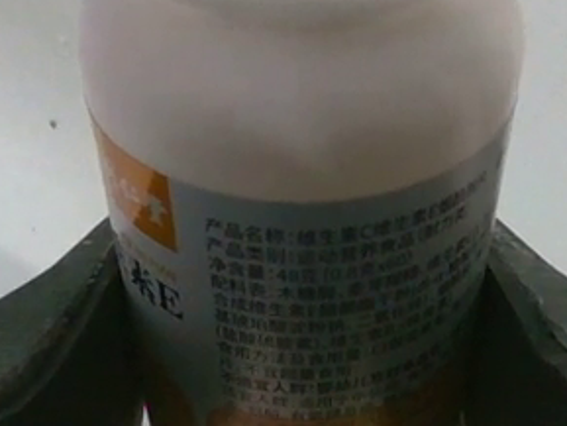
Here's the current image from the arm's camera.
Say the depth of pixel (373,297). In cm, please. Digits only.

9.6

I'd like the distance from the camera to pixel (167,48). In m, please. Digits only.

0.081

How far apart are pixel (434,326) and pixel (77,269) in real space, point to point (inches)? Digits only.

1.9

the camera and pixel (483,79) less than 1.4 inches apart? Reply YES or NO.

NO.

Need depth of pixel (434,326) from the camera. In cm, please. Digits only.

10.5

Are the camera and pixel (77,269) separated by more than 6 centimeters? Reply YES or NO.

YES.

